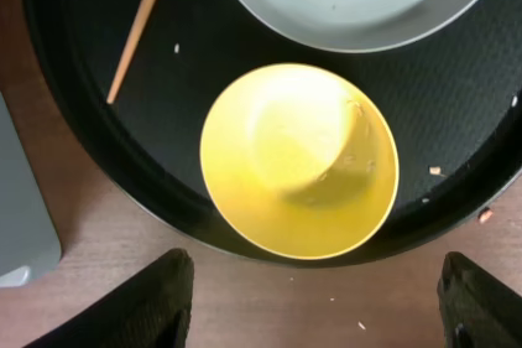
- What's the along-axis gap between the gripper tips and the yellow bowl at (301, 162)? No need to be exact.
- 7 inches
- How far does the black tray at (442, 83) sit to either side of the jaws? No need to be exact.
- right: 3 inches
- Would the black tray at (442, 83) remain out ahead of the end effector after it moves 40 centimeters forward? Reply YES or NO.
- NO
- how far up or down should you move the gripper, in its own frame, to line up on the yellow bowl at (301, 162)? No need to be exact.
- down: 3 inches
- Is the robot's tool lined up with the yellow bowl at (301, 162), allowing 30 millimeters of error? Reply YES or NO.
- NO
